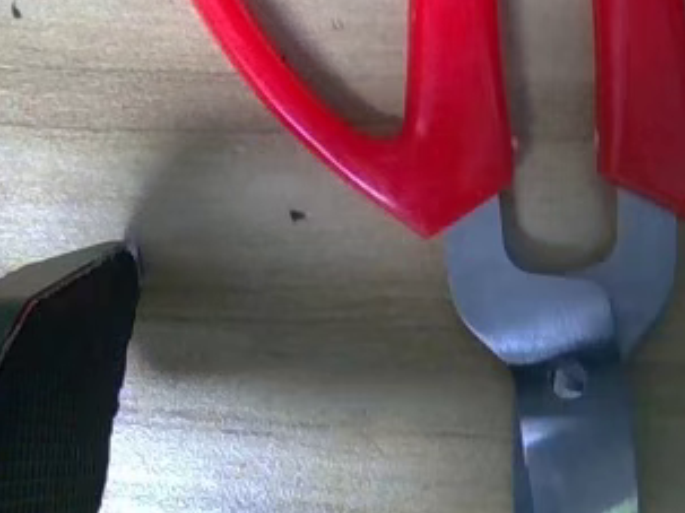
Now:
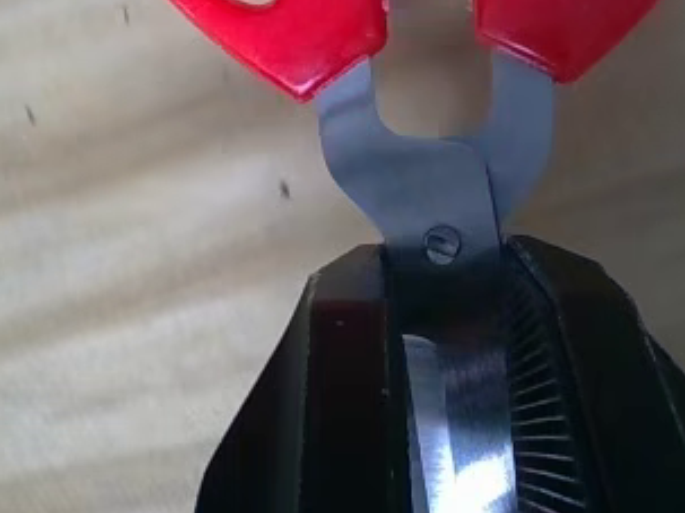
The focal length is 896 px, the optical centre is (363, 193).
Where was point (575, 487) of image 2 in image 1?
on the gripper
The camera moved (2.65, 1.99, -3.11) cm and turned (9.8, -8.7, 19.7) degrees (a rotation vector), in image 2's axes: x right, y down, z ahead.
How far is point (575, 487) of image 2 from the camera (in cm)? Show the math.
Same point in image 1: it moves with the camera, so can't triangulate
Depth ≈ 6.5 cm
